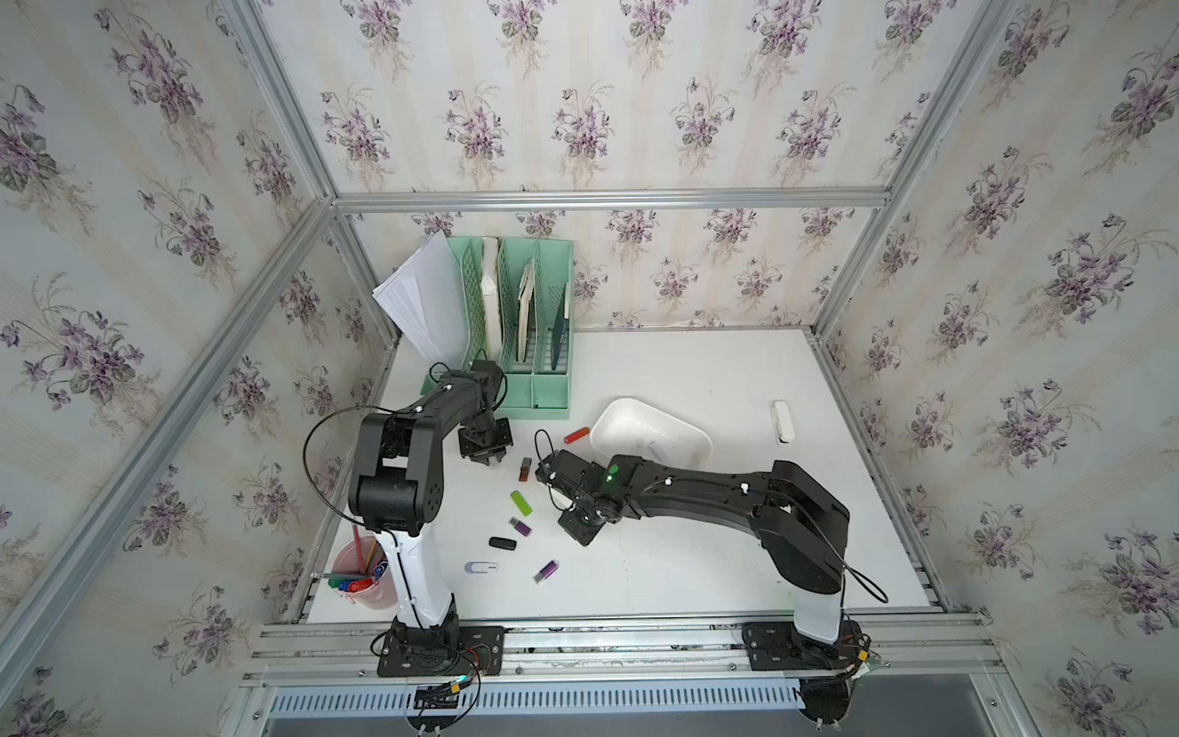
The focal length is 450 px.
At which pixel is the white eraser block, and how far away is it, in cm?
(783, 419), 101.0 cm
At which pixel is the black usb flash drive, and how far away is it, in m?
(509, 545), 0.862 m
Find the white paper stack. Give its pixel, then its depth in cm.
(438, 319), 99.2 cm
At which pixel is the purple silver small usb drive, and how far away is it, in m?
(521, 527), 0.885 m
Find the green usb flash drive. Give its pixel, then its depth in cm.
(522, 505), 91.2 cm
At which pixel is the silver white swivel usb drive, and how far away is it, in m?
(481, 568), 0.826 m
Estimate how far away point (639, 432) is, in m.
1.03
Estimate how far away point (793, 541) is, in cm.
45.8
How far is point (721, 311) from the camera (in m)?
1.25
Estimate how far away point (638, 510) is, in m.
0.60
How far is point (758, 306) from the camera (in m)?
1.24
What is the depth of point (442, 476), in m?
0.57
